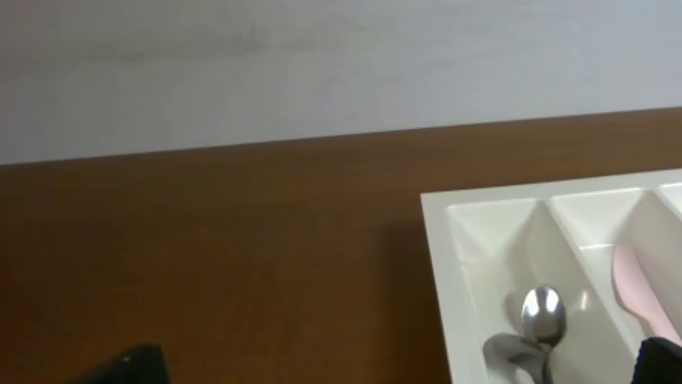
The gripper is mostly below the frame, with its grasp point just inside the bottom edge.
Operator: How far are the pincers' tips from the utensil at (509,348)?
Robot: 23.0 centimetres.
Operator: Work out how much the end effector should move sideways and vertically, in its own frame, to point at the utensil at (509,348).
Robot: Right by 6.6 centimetres, then down by 14.9 centimetres.
